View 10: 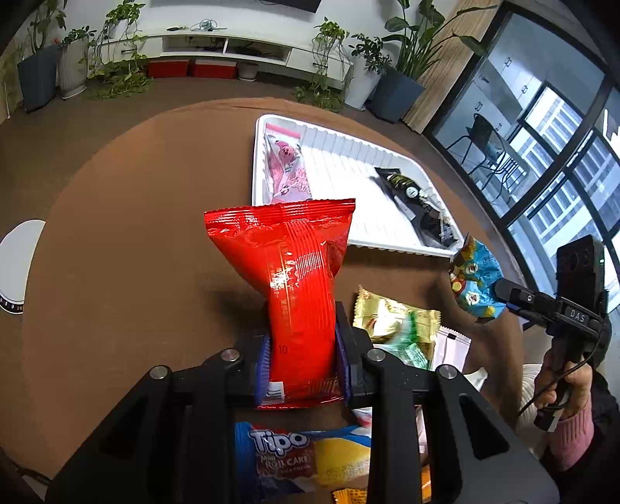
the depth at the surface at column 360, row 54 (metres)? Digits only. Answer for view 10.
1.671

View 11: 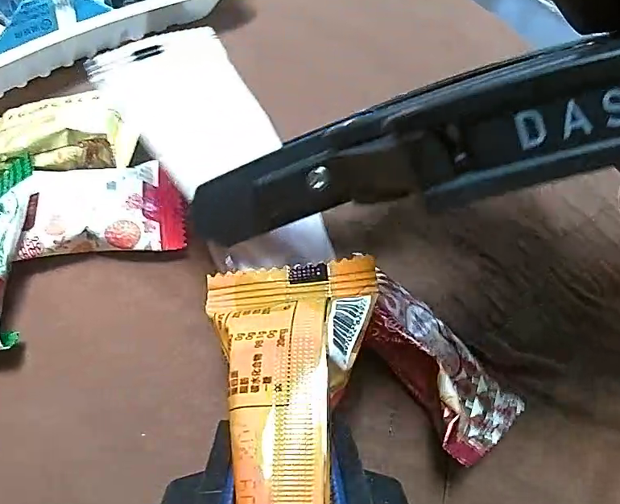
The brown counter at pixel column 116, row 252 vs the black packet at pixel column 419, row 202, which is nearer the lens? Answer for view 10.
brown counter

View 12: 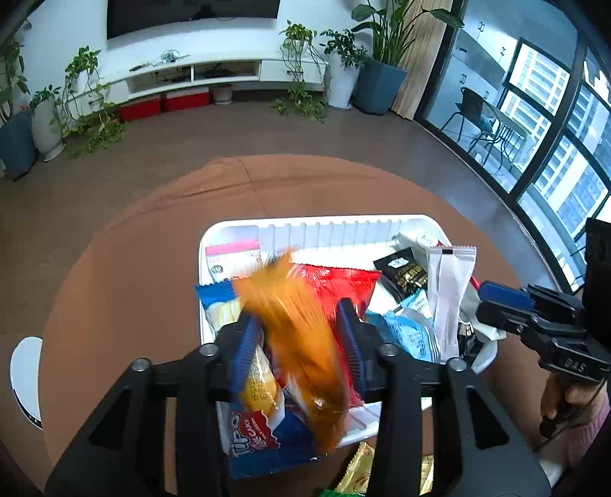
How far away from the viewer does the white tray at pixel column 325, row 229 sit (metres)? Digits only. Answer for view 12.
0.306

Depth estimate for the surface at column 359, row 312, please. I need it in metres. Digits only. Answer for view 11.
0.118

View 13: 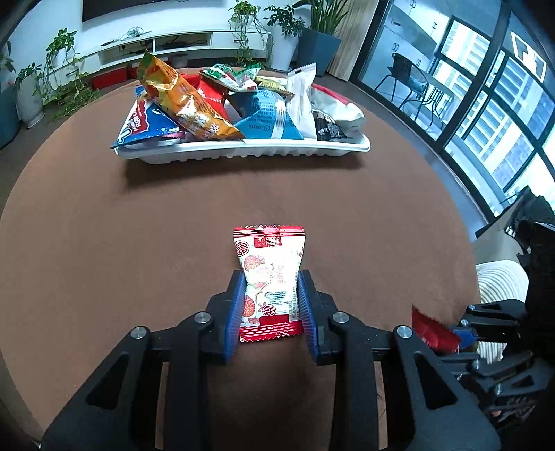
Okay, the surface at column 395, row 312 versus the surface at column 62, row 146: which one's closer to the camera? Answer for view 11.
surface at column 395, row 312

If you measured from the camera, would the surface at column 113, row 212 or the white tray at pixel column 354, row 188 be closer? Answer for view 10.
surface at column 113, row 212

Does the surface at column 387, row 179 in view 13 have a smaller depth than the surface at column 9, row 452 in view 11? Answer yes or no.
No

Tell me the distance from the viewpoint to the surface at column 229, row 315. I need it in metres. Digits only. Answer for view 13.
0.080

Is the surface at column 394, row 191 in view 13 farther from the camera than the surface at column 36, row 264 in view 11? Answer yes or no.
Yes

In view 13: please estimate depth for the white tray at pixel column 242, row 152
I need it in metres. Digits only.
0.207

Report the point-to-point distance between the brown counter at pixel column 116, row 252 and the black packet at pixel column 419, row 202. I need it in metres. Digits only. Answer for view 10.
0.377

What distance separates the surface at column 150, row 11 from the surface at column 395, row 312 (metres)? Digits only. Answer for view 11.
0.221

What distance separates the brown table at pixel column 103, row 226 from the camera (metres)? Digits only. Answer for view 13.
0.147

